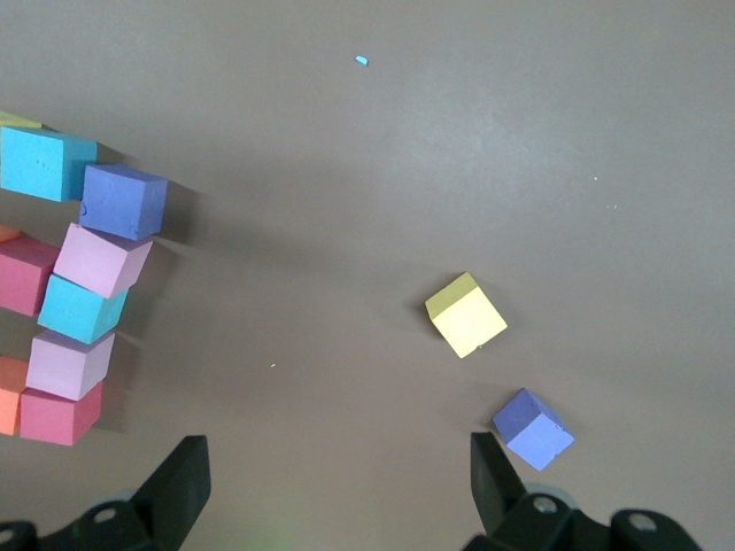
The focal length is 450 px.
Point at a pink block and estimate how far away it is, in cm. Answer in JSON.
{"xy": [103, 263], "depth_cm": 45.8}
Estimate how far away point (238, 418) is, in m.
0.579
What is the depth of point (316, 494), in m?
0.613
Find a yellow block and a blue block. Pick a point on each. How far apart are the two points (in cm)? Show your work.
Yellow block: pixel (463, 315), depth ≈ 47.8 cm
Blue block: pixel (44, 161), depth ≈ 43.0 cm
Difference across the image ≈ 44.6 cm
Depth difference = 47.8 - 43.0 = 4.8 cm
Distance = √(difference across the image² + depth difference²) = √(44.6² + 4.8²) = 44.9 cm
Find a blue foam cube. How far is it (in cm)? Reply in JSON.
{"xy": [532, 429], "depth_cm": 51.9}
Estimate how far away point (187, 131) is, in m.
0.480
